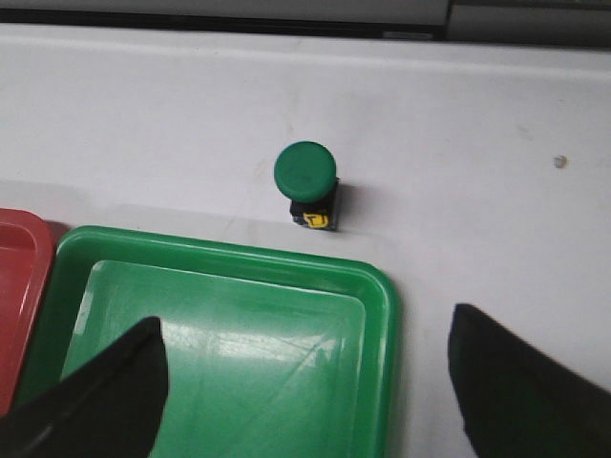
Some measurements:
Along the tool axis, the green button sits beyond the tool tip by 17.4 centimetres.
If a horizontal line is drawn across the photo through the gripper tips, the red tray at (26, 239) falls above it.
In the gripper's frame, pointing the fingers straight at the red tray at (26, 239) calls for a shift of 21.4 centimetres to the left and 7.0 centimetres down.
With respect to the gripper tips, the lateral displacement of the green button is 0.3 centimetres to the left.
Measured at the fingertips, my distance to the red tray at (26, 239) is 32.3 centimetres.
